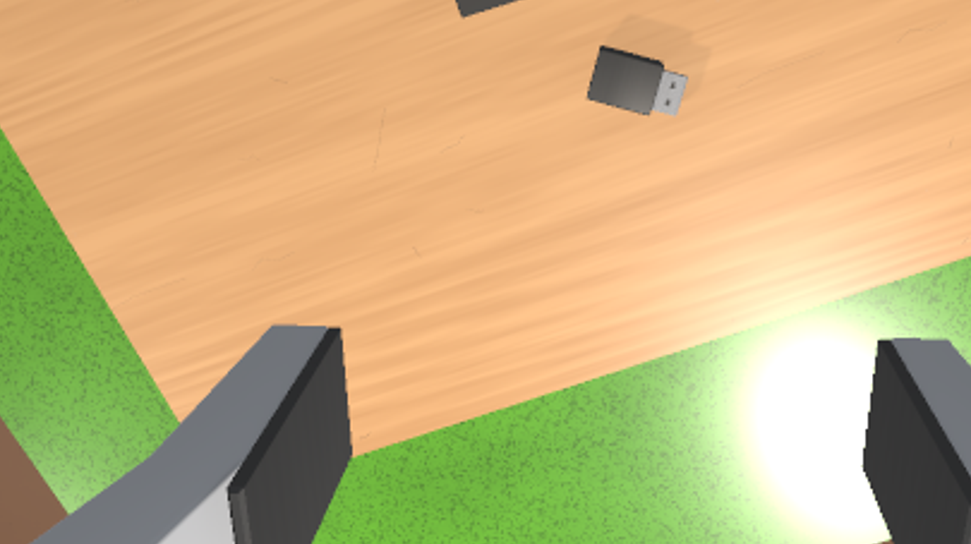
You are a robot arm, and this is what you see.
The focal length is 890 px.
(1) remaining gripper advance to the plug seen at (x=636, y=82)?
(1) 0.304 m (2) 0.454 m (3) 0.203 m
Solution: 3
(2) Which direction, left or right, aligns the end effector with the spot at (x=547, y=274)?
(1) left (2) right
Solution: 1
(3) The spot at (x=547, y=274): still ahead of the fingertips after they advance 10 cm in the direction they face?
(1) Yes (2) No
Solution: 1
